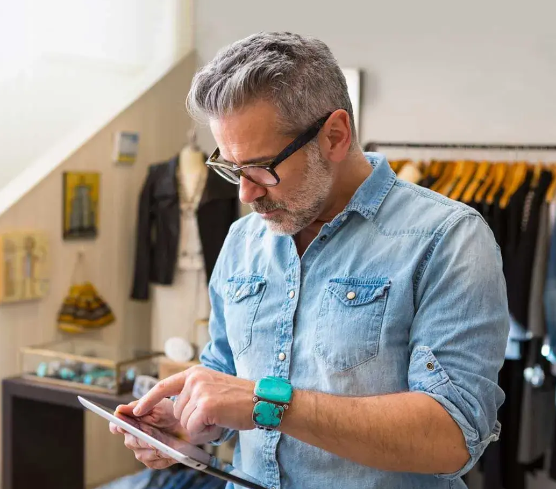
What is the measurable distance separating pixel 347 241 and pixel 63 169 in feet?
8.86

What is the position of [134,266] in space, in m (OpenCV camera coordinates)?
(-0.76, 0.12, 4.24)

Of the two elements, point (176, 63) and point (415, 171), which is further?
point (176, 63)

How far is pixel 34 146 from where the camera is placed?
448cm

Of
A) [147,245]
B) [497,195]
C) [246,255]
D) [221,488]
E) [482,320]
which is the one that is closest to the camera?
[482,320]

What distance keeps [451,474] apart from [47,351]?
7.90 feet

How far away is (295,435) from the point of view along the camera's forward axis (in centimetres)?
123

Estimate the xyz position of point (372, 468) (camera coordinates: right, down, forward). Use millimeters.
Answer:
(165, 391, 1384)

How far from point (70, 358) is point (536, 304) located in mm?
1970

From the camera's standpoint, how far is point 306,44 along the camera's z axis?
1.41 meters

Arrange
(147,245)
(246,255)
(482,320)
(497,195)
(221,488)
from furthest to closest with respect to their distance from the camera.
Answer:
(147,245) → (497,195) → (221,488) → (246,255) → (482,320)

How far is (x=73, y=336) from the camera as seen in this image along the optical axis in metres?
3.95

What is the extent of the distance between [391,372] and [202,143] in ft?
11.8

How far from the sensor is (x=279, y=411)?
47.4 inches

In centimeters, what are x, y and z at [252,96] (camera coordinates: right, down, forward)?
(-4, -26, 138)

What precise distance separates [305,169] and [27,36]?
3.41 metres

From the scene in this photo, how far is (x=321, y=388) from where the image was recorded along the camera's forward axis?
55.1 inches

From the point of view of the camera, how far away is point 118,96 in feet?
14.6

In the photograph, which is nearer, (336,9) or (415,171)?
(415,171)

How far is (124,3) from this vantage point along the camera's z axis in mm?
4673

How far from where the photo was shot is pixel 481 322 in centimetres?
125

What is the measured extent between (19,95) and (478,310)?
3.70 meters

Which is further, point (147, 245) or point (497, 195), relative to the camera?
point (147, 245)
